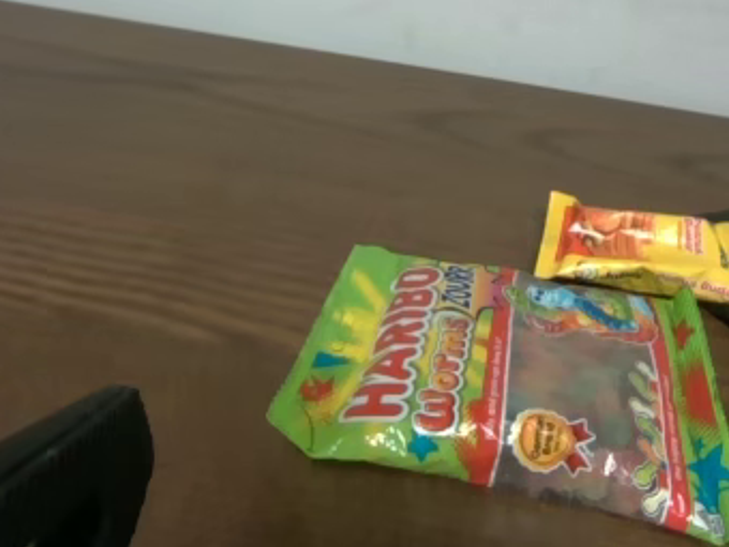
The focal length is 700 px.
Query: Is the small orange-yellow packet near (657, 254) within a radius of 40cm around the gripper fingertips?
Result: yes
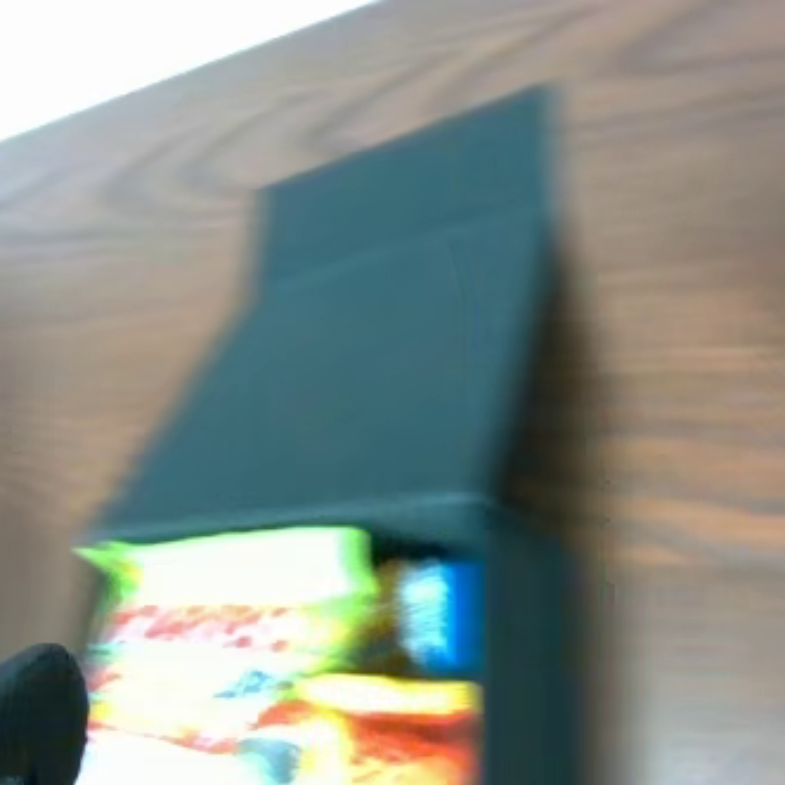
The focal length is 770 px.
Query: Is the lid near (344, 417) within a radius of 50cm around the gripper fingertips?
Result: yes
